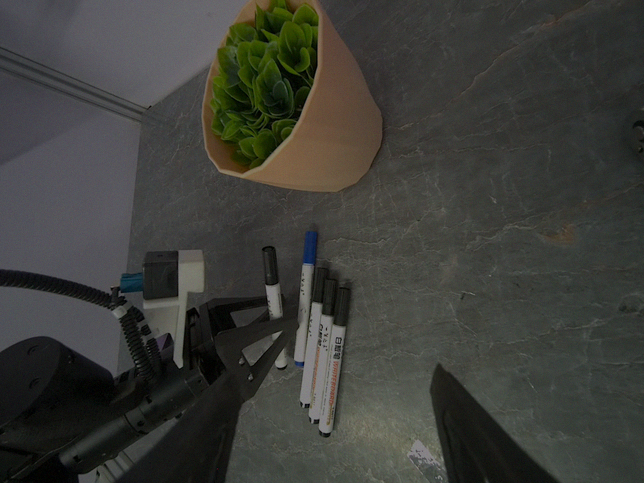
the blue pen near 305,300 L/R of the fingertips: left
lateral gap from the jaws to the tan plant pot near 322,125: 0.7cm left
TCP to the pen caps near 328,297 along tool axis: 15.8cm
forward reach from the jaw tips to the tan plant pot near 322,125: 13.1cm
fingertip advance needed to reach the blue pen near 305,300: 17.1cm
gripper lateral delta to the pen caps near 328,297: 0.4cm left
